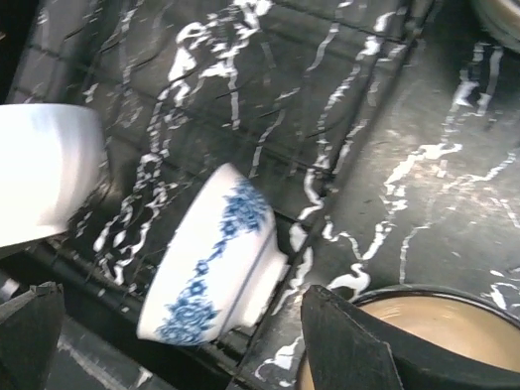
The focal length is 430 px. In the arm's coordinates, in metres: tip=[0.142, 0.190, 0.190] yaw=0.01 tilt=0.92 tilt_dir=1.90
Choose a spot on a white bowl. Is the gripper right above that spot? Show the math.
White bowl: at (223, 265)
Where the gripper would land: (245, 273)
Offset right in the picture ≈ -0.009 m
Offset up in the picture ≈ 0.005 m
Picture right, in the arm's axes = (cos(yaw), sin(yaw)) = (cos(0.01), sin(0.01)) = (1.000, 0.010)
Picture up, in the arm's axes = (-sin(yaw), cos(yaw)) = (-0.010, 1.000)
Move = offset right * picture right + offset up * picture up = -0.009 * (1.000, 0.010) + 0.005 * (-0.010, 1.000) = (-0.009, 0.005) m
New position = tip + move = (0.142, 0.190) + (-0.009, 0.005) = (0.133, 0.195) m
Distance to move = sqrt((-0.009)^2 + 0.005^2) = 0.010 m
Lined up (within 0.02 m)? 0.010 < 0.02, so yes
